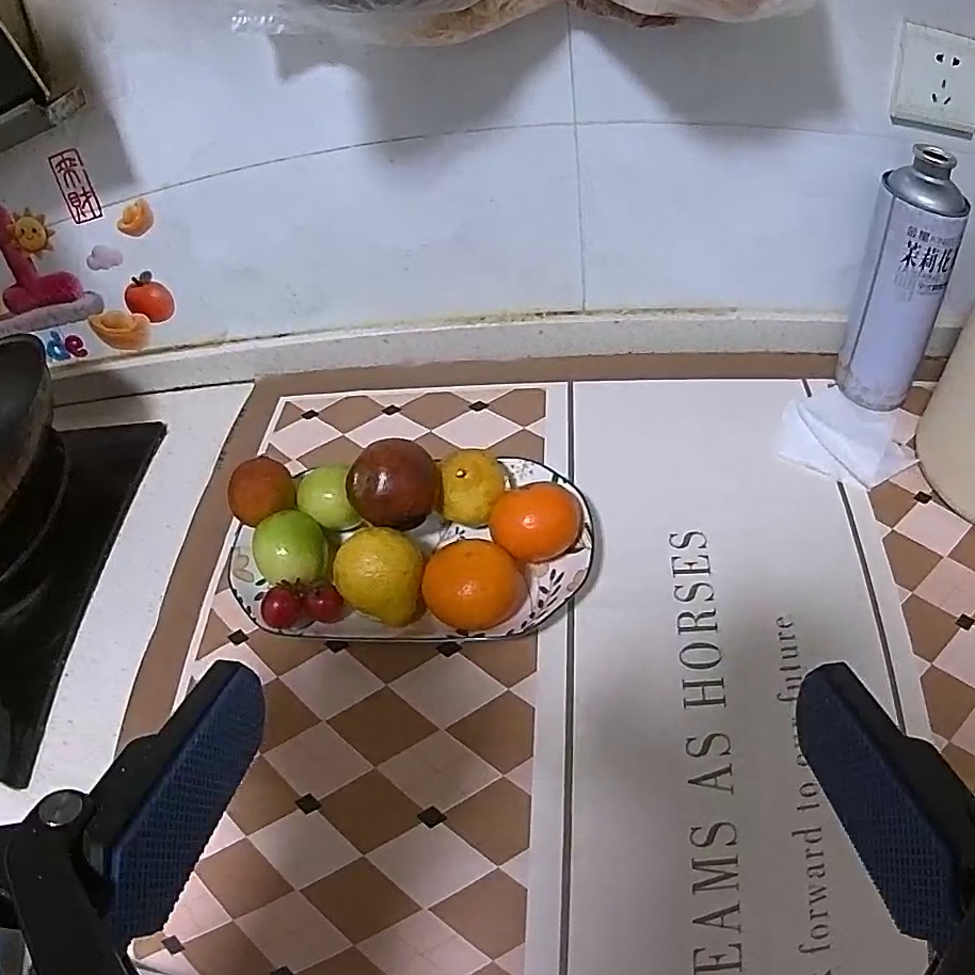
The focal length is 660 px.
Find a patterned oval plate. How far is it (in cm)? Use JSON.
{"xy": [570, 577], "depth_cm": 45.0}
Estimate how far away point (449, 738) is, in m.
0.40
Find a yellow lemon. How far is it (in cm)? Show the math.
Position in the image: (378, 574)
Opposite edges: (374, 620), (381, 528)
Span in the image = √((381 − 374)² + (620 − 528)²) = 92 px
Actual span ≈ 6.1 cm
Depth = focal length × actual span / span in the image = 660 × 6.1 / 92 = 43.8 cm
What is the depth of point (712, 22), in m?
0.39
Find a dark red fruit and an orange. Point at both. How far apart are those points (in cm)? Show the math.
Dark red fruit: pixel (390, 483), depth ≈ 43.5 cm
Orange: pixel (473, 584), depth ≈ 41.1 cm
Difference in the image plane ≈ 8.5 cm
Depth difference = 43.5 − 41.1 = 2.4 cm
Total distance = √(difference in the image plane² + depth difference²) = √(8.5² + 2.4²) = 8.8 cm
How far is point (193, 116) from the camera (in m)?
0.44
